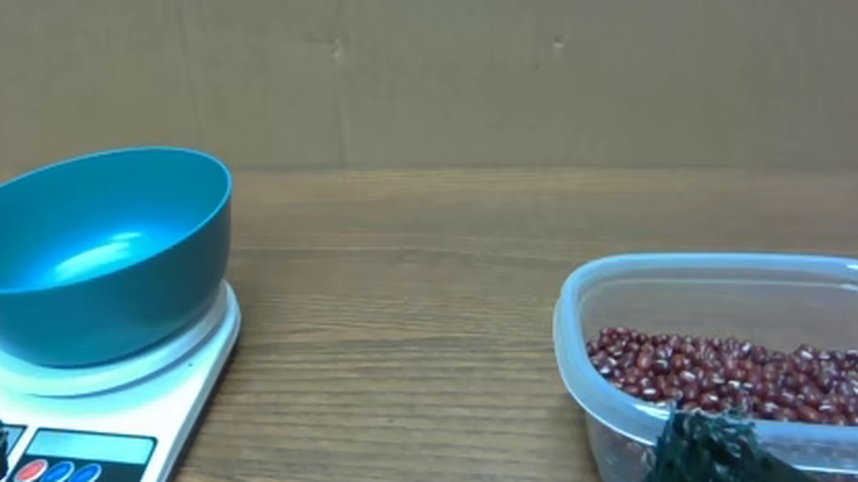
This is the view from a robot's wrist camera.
1. If the camera rolled a full turn around its lens axis, which side of the image would the blue bowl near (79, 258) be on, right or left?
A: left B: right
A
2. Say someone nudges the blue bowl near (79, 258) straight toward the middle of the picture. Would it slide left or right?
A: right B: left
A
